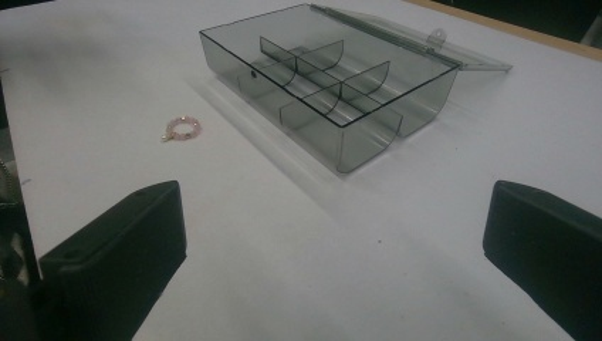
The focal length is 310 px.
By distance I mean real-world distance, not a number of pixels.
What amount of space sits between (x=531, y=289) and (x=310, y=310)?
3.68 inches

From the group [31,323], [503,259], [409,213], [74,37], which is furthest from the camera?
[74,37]

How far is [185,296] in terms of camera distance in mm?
150

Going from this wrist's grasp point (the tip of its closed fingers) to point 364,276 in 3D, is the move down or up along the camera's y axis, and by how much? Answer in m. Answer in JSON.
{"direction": "down", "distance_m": 0.045}

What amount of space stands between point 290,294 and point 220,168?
0.334ft

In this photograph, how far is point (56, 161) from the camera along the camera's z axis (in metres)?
0.22

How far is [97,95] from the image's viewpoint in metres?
0.28

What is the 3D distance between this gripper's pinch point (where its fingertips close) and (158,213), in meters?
0.06

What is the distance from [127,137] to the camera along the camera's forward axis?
0.24 meters

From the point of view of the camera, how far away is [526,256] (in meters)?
0.08

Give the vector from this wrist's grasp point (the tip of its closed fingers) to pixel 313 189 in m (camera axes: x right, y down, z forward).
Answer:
(0.000, 0.004, 0.087)

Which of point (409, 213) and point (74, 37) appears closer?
point (409, 213)

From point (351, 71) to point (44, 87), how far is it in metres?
0.29

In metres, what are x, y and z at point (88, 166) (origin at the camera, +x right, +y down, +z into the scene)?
(-0.148, -0.003, 0.214)

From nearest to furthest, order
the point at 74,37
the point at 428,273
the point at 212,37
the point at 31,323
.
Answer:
the point at 31,323 < the point at 428,273 < the point at 212,37 < the point at 74,37

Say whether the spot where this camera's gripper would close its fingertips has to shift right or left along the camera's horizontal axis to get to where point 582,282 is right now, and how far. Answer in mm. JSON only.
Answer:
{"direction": "right", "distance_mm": 52}

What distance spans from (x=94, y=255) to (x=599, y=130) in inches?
13.07

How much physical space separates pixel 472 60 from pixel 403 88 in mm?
111

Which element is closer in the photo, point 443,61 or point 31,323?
point 31,323

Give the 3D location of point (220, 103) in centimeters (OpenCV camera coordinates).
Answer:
(-7.0, -6.1, 27.3)

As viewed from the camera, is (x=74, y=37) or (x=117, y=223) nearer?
(x=117, y=223)

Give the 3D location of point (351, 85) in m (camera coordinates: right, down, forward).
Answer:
(0.042, -0.069, 0.250)

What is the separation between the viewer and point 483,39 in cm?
36.8

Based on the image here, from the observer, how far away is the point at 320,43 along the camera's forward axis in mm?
338

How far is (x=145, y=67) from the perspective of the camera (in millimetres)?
321

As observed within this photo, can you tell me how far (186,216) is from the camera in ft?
0.60

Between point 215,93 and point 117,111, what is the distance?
0.276 feet
